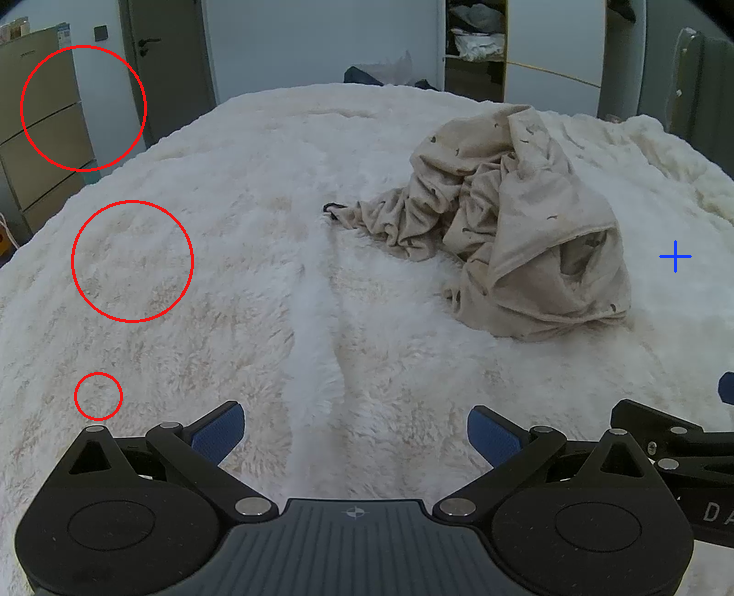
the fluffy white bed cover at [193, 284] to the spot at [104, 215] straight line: 33 centimetres
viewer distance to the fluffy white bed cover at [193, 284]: 30 centimetres
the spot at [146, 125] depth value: 168 centimetres
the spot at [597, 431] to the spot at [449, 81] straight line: 185 centimetres
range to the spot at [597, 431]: 19 centimetres
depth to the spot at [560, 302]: 22 centimetres
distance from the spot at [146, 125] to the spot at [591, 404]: 257 centimetres
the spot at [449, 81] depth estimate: 141 centimetres
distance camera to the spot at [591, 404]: 20 centimetres
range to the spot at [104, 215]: 43 centimetres
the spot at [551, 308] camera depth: 23 centimetres
